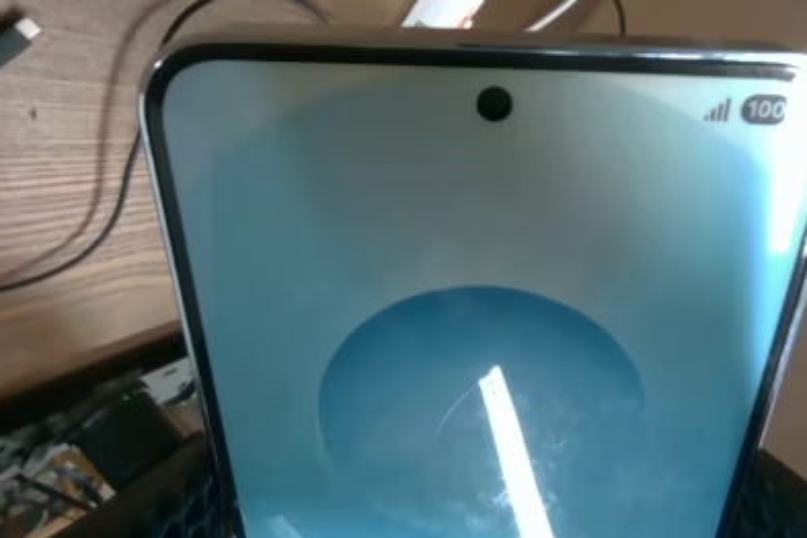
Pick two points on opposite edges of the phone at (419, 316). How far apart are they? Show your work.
True size: about 7.3 cm
Endpoints: (182, 318), (798, 315)
Size in pixels = sqrt((798 - 182)^2 + (318 - 315)^2) = 616 px
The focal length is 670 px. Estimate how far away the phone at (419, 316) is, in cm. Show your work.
Depth = focal length * true size / size in pixels = 670 * 7.3 / 616 = 7.9 cm
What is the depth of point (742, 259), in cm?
7.4
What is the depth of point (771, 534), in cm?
7.9
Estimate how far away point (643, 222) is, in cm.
7.3
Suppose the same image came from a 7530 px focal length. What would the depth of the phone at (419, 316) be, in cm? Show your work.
Depth = focal length * true size / size in pixels = 7530 * 7.3 / 616 = 89.2 cm
